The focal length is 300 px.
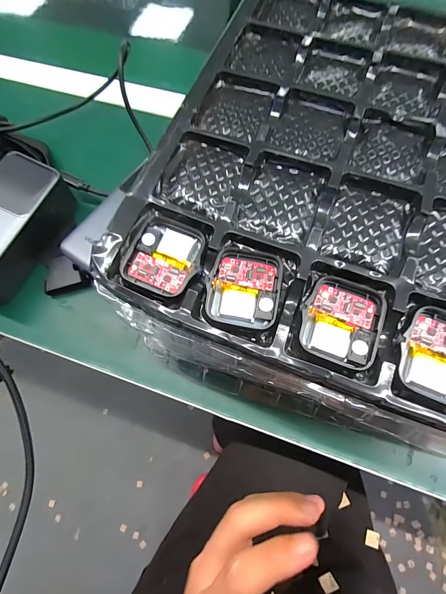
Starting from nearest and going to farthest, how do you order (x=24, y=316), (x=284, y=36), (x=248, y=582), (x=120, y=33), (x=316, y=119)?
1. (x=248, y=582)
2. (x=316, y=119)
3. (x=284, y=36)
4. (x=24, y=316)
5. (x=120, y=33)

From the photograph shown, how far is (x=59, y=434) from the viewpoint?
0.82 metres

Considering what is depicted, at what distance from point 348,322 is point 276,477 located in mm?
307

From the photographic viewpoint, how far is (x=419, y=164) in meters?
0.18

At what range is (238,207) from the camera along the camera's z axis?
0.18 m

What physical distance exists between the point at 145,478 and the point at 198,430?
0.19 meters

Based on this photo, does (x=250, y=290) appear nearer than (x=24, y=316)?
Yes

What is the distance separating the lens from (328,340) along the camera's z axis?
0.15 m

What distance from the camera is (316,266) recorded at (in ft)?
0.56

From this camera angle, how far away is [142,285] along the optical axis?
162 mm

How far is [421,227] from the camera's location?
0.553 feet

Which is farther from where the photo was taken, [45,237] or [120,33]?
[120,33]

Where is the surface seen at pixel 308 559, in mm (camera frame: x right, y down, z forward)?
(43, 132, 152)

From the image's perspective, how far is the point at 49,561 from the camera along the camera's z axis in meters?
0.75

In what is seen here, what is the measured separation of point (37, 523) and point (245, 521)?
882 millimetres

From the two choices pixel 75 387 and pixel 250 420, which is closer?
pixel 250 420

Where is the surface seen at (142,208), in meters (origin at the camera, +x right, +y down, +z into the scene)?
(-0.046, -0.051, 0.174)

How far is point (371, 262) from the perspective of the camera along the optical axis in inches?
6.48

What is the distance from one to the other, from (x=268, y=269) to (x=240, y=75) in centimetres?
14.6

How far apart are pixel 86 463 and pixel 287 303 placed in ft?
3.00

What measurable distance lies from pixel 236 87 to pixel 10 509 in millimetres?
1077

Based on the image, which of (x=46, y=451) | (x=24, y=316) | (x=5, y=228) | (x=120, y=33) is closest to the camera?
(x=5, y=228)

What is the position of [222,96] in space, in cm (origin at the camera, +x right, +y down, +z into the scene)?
(0.0, -13.6, 20.4)
